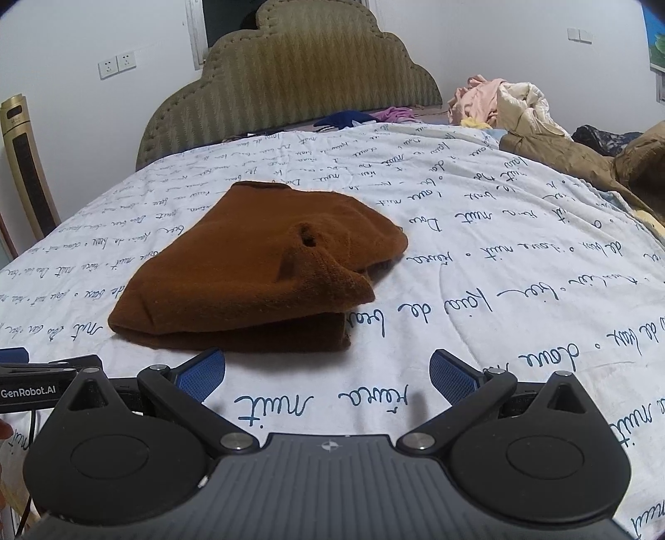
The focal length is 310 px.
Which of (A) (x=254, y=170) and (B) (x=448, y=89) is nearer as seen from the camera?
(A) (x=254, y=170)

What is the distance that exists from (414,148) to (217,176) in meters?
0.39

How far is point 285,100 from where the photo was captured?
136.4 centimetres

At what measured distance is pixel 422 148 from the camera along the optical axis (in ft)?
1.79

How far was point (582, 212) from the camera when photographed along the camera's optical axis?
285 millimetres

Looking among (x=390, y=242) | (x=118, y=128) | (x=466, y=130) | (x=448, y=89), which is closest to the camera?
(x=390, y=242)

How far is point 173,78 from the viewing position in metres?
1.03

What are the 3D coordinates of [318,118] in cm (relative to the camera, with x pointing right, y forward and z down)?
(-5.6, 151.9, -86.2)

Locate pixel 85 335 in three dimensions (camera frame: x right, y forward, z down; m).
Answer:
(-0.225, 0.217, 0.053)

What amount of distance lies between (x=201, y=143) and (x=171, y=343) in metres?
1.29

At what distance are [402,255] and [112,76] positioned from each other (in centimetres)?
141.9

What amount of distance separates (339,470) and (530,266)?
10.12 inches

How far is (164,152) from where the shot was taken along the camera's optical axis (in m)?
1.13

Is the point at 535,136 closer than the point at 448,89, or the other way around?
the point at 535,136

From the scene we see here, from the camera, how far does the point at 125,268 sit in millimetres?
312

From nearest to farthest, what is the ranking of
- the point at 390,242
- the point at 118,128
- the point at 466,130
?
1. the point at 390,242
2. the point at 466,130
3. the point at 118,128

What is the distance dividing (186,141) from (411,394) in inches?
54.58

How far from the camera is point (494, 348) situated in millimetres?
174

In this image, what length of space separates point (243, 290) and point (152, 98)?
1365 millimetres

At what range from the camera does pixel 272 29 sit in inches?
44.64

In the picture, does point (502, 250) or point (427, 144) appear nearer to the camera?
point (502, 250)

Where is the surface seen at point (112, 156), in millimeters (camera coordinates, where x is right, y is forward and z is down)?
(-939, 1018, -523)

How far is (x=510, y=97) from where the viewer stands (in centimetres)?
70.2
